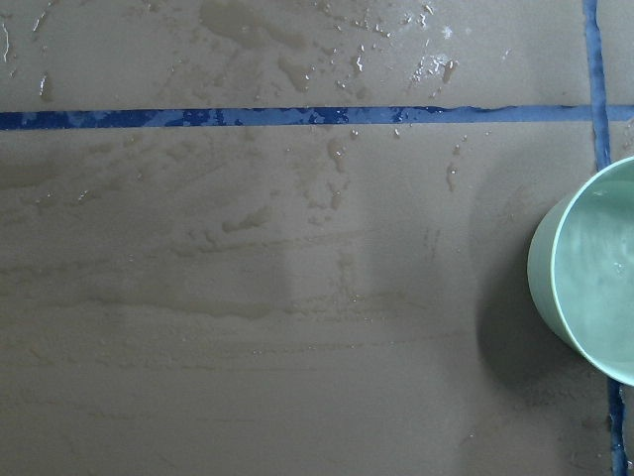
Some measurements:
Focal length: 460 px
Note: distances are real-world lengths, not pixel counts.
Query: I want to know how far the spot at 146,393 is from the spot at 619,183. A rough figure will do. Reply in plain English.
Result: Estimated: 0.29 metres.
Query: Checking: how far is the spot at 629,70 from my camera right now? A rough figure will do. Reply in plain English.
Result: Depth: 0.28 metres.
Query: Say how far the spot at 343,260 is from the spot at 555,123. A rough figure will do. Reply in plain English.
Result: Straight line: 0.15 metres.
